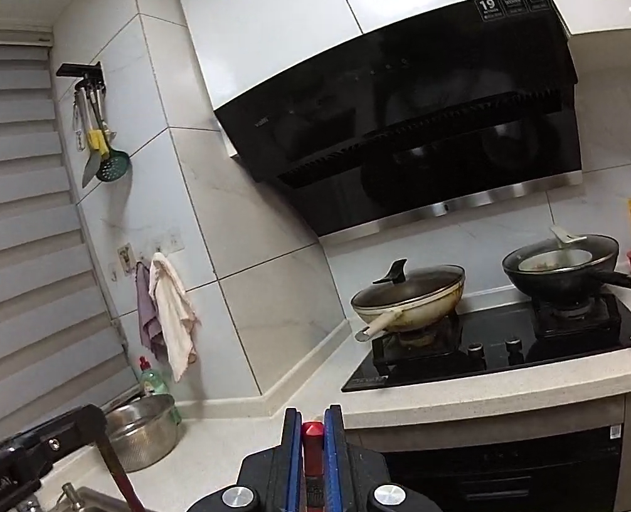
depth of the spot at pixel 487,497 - 0.694 metres
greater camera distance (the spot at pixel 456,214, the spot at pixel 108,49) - the spot at pixel 456,214
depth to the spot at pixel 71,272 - 1.010 metres
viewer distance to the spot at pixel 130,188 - 0.957 metres
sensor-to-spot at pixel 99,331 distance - 1.037 metres
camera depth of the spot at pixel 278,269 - 1.113 metres
